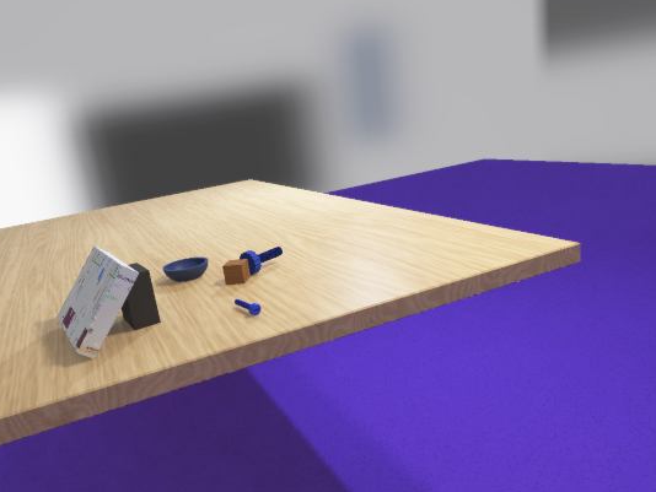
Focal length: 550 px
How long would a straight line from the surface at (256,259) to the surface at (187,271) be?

11.4 cm.

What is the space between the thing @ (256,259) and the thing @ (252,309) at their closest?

12.9 cm.

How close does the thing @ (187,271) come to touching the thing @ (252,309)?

17.2 cm.

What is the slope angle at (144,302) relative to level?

90 degrees.

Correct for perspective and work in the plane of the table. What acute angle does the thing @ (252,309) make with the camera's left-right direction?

52 degrees.

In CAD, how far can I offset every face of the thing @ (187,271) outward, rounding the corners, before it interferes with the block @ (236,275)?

5.4 cm.

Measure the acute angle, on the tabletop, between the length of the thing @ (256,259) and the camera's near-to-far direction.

41 degrees.

